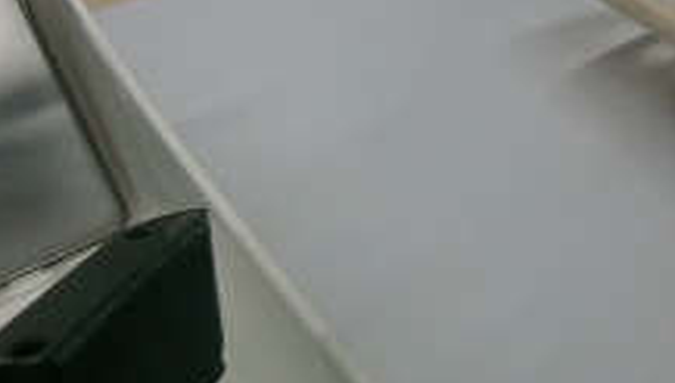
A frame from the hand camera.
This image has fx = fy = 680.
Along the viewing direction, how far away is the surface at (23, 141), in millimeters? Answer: ~252 mm.
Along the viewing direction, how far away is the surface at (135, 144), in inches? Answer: ~8.3 in.
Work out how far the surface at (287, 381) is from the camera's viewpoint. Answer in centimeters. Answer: ~16.1 cm.
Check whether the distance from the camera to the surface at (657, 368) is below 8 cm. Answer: No.
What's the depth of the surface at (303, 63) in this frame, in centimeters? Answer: ~34.9 cm.
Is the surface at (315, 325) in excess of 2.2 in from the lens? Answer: Yes.
